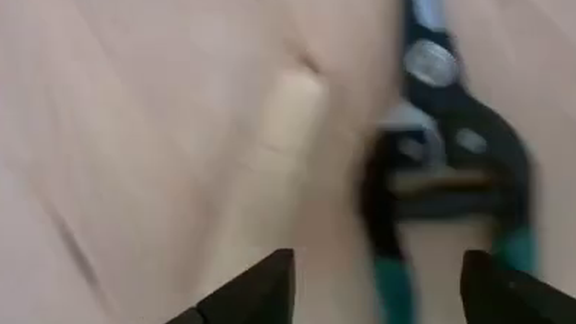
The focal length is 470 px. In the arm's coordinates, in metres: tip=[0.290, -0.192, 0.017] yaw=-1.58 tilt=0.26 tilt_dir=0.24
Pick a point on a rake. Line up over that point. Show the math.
Rake: pixel (273, 175)
Where the gripper would land: (375, 249)
Gap right in the picture: about -0.029 m
Gap up in the picture: about 0.021 m
Picture right, in the arm's axes = (cos(yaw), sin(yaw)) = (cos(-1.58), sin(-1.58)) = (-0.009, -1.000)
Picture up, in the arm's axes = (-sin(yaw), cos(yaw)) = (1.000, -0.009)
Move = gap right * picture right + gap up * picture up = -0.029 * (-0.009, -1.000) + 0.021 * (1.000, -0.009) = (0.021, 0.029) m
New position = tip + move = (0.290, -0.192) + (0.021, 0.029) = (0.311, -0.163) m
Length of the move = sqrt(0.021^2 + 0.029^2) = 0.036 m
Lined up before the move (within 0.02 m)? 0.036 >= 0.02, so no
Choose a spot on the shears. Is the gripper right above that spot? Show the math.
Shears: pixel (446, 169)
Where the gripper would land: (375, 249)
Gap right in the picture: about 0.019 m
Gap up in the picture: about 0.022 m
Picture right, in the arm's axes = (cos(yaw), sin(yaw)) = (cos(-1.58), sin(-1.58)) = (-0.009, -1.000)
Picture up, in the arm's axes = (-sin(yaw), cos(yaw)) = (1.000, -0.009)
Move = gap right * picture right + gap up * picture up = 0.019 * (-0.009, -1.000) + 0.022 * (1.000, -0.009) = (0.022, -0.019) m
New position = tip + move = (0.290, -0.192) + (0.022, -0.019) = (0.312, -0.211) m
Length of the move = sqrt(0.022^2 + (-0.019)^2) = 0.029 m
Lined up (within 0.02 m)? 0.029 >= 0.02, so no
